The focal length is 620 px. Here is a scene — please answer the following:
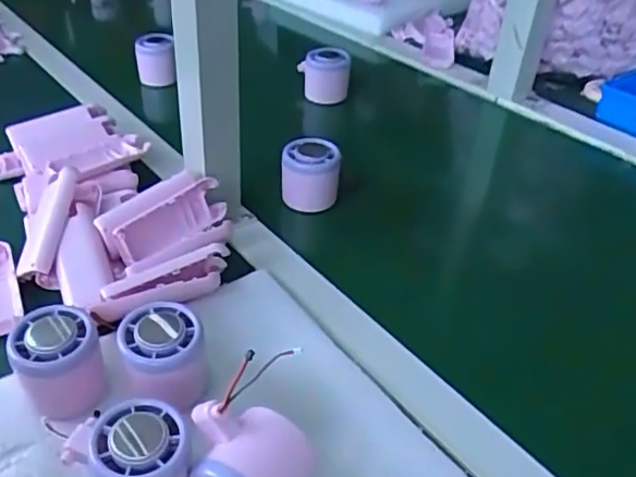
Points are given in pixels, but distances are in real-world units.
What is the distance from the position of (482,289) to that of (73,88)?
27.55 inches

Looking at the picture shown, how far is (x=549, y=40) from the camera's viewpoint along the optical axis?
0.814m

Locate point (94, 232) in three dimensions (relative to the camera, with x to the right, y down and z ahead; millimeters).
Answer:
(-192, -5, 515)

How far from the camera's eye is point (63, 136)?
722 millimetres

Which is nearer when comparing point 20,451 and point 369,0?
point 20,451

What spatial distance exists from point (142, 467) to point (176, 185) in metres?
0.287

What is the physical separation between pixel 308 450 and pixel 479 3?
2.331 ft

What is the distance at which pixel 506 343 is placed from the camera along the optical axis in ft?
3.290

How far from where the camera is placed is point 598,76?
858 millimetres

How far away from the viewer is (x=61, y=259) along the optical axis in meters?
0.529

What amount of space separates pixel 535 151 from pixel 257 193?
42.9 centimetres

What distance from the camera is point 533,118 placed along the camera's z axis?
806mm

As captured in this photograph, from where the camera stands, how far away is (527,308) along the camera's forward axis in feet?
3.244

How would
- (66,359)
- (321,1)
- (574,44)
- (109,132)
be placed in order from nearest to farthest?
(66,359) → (109,132) → (574,44) → (321,1)

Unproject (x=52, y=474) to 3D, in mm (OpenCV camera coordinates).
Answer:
(-161, 144, 360)

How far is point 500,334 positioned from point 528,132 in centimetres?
32.5

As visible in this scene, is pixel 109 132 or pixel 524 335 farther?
pixel 524 335

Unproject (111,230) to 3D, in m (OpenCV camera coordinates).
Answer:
(-0.171, -0.007, 0.500)

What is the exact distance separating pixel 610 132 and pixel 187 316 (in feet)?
1.904

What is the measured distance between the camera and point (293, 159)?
0.595m

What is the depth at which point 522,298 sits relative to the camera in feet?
3.250

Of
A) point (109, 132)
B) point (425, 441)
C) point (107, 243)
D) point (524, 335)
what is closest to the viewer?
point (425, 441)

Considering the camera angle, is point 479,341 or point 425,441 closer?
point 425,441
